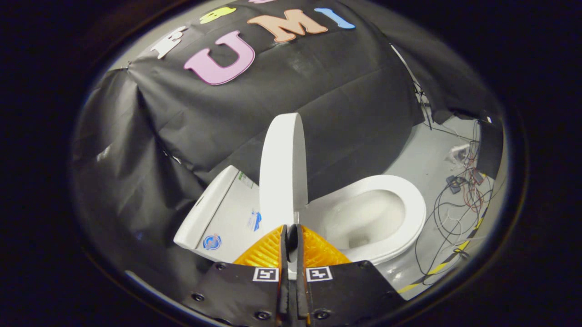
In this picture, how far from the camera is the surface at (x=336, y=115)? roughly 0.641 m
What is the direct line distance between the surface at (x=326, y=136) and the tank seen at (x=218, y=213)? roughly 0.583 m
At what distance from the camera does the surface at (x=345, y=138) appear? roughly 0.702 m
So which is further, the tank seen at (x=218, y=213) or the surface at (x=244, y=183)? the surface at (x=244, y=183)
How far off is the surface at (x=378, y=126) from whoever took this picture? roughly 0.695 m
